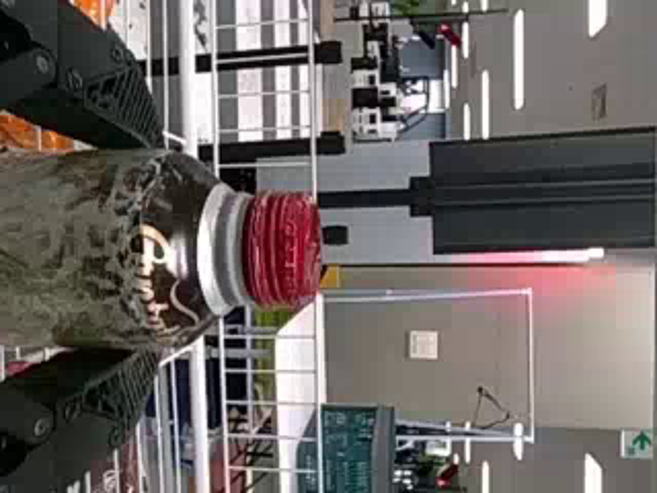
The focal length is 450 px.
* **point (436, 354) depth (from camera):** 195.0 centimetres.
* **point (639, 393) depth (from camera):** 184.3 centimetres.
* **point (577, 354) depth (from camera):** 186.6 centimetres.
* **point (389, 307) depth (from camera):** 200.0 centimetres.
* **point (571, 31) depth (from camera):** 404.8 centimetres.
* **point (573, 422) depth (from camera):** 187.8 centimetres.
